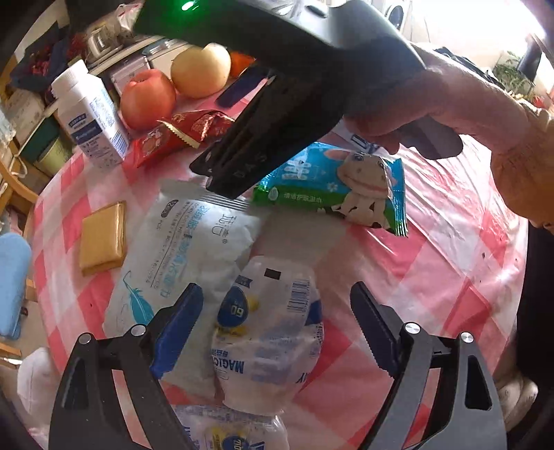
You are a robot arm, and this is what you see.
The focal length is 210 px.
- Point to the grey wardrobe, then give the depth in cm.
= Not in the image
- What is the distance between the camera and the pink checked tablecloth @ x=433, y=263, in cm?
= 14.0
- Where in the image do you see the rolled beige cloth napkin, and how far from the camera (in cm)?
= Not in the image
